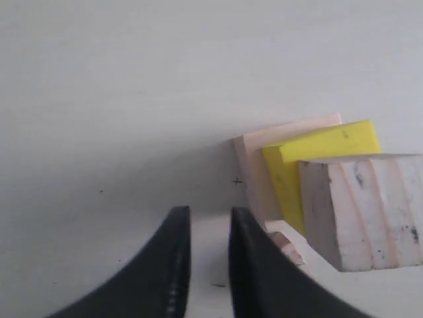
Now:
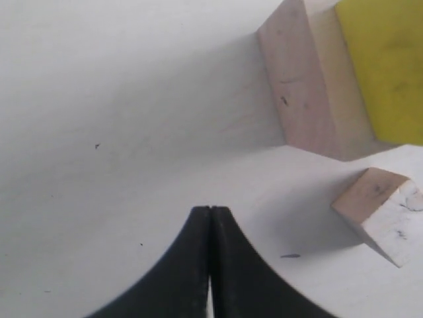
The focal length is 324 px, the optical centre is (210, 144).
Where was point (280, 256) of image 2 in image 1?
[211, 284]
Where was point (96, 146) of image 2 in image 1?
[100, 191]
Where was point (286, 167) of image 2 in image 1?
[220, 222]
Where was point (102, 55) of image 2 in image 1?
[113, 135]
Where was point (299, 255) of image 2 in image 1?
[224, 286]
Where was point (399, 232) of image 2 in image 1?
hidden
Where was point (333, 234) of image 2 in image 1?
hidden
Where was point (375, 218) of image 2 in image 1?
hidden
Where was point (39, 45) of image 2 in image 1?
[77, 125]
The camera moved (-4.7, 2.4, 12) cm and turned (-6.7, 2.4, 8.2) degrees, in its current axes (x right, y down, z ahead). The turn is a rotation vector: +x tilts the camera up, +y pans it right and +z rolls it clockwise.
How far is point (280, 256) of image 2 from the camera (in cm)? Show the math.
Same point in image 1: (211, 284)
Lens distortion: small
Corrected for the turn = (211, 284) rotated by (6.7, -2.4, -8.2) degrees = (214, 241)
Disparity in x = 214 - 280 = -66 px
Pixels from centre = 214 - 210 = 4 px
Depth = (focal length × move right - pixels from centre × move ahead) / disparity = (324 × (-4.7) - 4 × 12) / (-66) = (-1522.8 - 48) / (-66) = -1570.8 / (-66) = 23.8 cm
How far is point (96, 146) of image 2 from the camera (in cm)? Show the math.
Same point in image 1: (100, 191)
Lens distortion: small
Corrected for the turn = (100, 191) rotated by (6.7, -2.4, -8.2) degrees = (91, 169)
Disparity in y = 169 - 146 = 23 px
Pixels from centre = 169 - 144 = 25 px
Depth = (focal length × move down - pixels from centre × move ahead) / disparity = (324 × 2.4 - 25 × 12) / 23 = (777.6 - 300) / 23 = 477.6 / 23 = 20.8 cm
